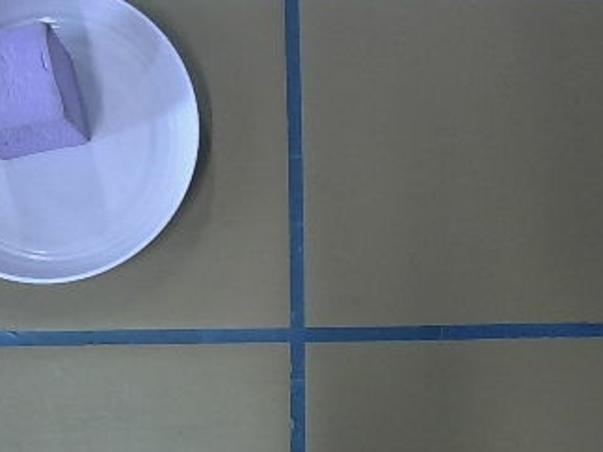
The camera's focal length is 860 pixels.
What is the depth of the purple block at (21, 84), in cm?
52.3
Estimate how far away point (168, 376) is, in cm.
57.9
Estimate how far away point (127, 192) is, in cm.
57.9
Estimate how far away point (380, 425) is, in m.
0.58
